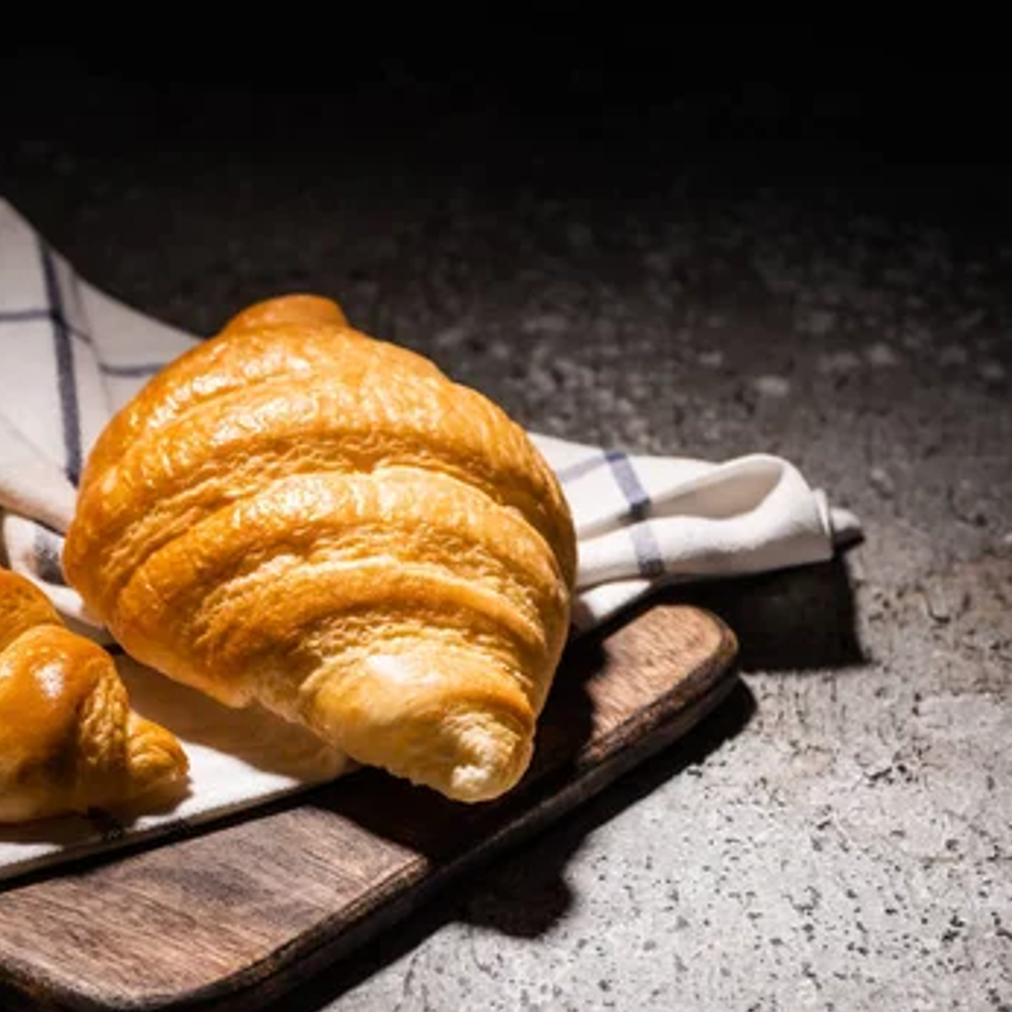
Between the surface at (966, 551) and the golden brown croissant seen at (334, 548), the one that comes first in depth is the golden brown croissant seen at (334, 548).
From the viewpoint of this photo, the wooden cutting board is 547 mm away.
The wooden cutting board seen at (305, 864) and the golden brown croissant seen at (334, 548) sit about 61 mm from each other.
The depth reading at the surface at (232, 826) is 560 mm.
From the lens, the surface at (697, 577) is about 627 mm away.
